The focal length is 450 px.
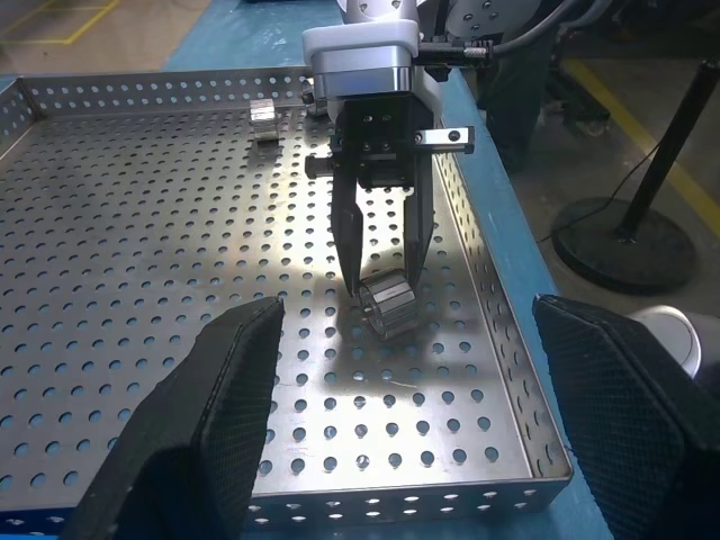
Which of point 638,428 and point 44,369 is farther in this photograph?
point 44,369

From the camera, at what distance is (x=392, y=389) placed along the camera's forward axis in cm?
21.9

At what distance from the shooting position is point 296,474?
193 millimetres

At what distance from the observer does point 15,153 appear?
1.300ft

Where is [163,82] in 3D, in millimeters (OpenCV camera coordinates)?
(-191, -190, 423)

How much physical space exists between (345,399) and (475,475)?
68 mm

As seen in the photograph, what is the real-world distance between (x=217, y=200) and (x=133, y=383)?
16.0 cm

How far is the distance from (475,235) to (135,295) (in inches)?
8.30

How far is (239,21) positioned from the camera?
2.086 ft

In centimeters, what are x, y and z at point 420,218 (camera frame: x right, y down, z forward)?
(3.2, -3.0, 23.0)

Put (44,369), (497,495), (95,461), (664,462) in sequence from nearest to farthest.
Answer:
1. (664,462)
2. (497,495)
3. (95,461)
4. (44,369)

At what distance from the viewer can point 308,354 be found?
0.765ft

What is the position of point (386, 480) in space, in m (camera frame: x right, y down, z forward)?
(0.012, 0.089, 0.191)

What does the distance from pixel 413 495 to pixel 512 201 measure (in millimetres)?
252

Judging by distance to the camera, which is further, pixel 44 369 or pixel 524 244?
pixel 524 244

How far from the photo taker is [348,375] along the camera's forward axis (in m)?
0.22

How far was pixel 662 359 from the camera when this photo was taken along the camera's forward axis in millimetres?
69

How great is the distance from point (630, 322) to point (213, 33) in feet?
2.24

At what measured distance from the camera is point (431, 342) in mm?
238

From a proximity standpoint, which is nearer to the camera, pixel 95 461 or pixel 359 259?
pixel 95 461

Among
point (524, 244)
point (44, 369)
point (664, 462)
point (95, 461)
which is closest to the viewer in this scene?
point (664, 462)

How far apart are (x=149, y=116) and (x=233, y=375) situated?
447 millimetres

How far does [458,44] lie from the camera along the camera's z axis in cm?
19.4
